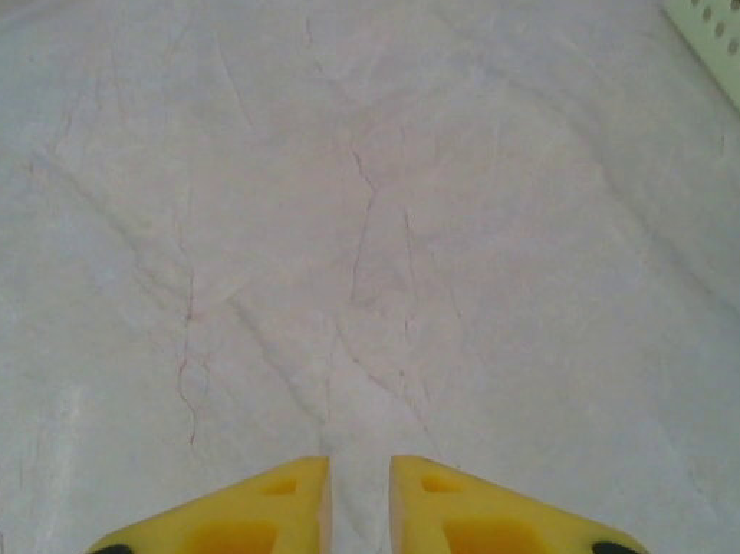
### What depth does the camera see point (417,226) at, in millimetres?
257 mm.

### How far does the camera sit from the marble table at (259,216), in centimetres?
26 cm.

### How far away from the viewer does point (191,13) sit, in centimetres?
33 cm.

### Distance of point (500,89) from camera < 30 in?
Yes.

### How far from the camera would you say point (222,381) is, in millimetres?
213 mm.

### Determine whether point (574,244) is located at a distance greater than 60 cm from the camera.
No.

